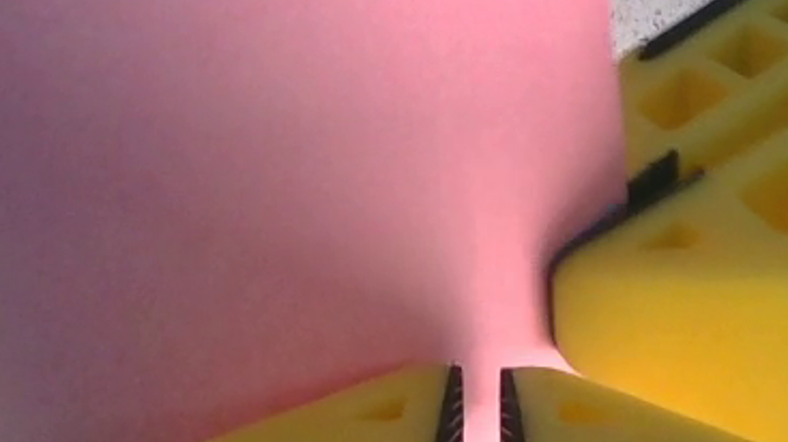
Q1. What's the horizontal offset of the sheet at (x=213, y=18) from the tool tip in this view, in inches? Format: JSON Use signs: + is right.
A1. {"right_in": -0.9}

